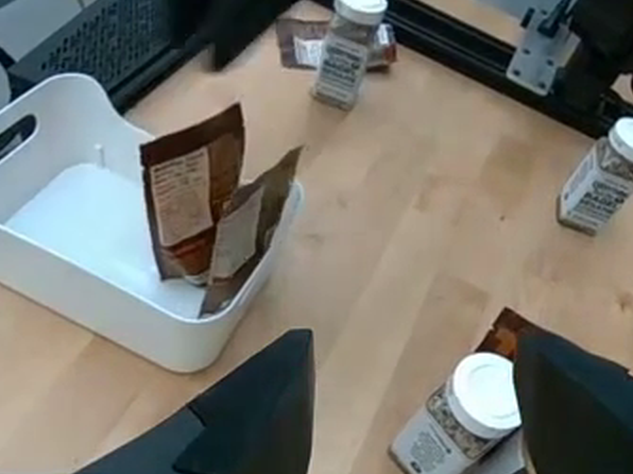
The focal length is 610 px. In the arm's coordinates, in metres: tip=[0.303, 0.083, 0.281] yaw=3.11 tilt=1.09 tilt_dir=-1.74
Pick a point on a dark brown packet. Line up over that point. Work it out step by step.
Dark brown packet: at (193, 155)
Where the gripper would land: below the picture
Gap right in the picture ≈ -0.068 m
Gap up in the picture ≈ 0.219 m
Picture right, in the arm's axes = (cos(yaw), sin(yaw)) = (cos(3.11), sin(3.11)) = (-1.000, 0.032)
Picture up, in the arm's axes = (-sin(yaw), cos(yaw)) = (-0.032, -1.000)
Move = gap right * picture right + gap up * picture up = -0.068 * (-1.000, 0.032) + 0.219 * (-0.032, -1.000) = (0.061, -0.221) m
Target = tip + move = (0.303, 0.083) + (0.061, -0.221) = (0.364, -0.138) m
Length of the move = sqrt(0.061^2 + (-0.221)^2) = 0.229 m
Lined up before the move (within 0.02 m)? 0.229 >= 0.02, so no
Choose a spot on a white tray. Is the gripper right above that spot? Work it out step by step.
White tray: at (46, 214)
Where the gripper would land: below the picture
Gap right in the picture ≈ -0.172 m
Gap up in the picture ≈ 0.255 m
Picture right, in the arm's axes = (cos(yaw), sin(yaw)) = (cos(3.11), sin(3.11)) = (-1.000, 0.032)
Picture up, in the arm's axes = (-sin(yaw), cos(yaw)) = (-0.032, -1.000)
Move = gap right * picture right + gap up * picture up = -0.172 * (-1.000, 0.032) + 0.255 * (-0.032, -1.000) = (0.164, -0.261) m
Target = tip + move = (0.303, 0.083) + (0.164, -0.261) = (0.467, -0.178) m
Length of the move = sqrt(0.164^2 + (-0.261)^2) = 0.308 m
Lined up (within 0.02 m)? 0.308 >= 0.02, so no
